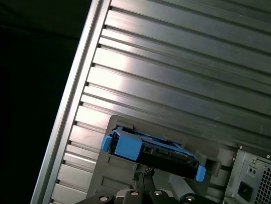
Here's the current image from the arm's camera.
Operator: From the camera's point of view, which is nearer: the disk seen at (x=152, y=153) or point (x=143, y=102)?
Robot: the disk seen at (x=152, y=153)
Operator: depth of point (x=188, y=25)
Robot: 37.1 cm
Operator: Distance of point (x=61, y=175) from the lens?
Robot: 35.4 cm
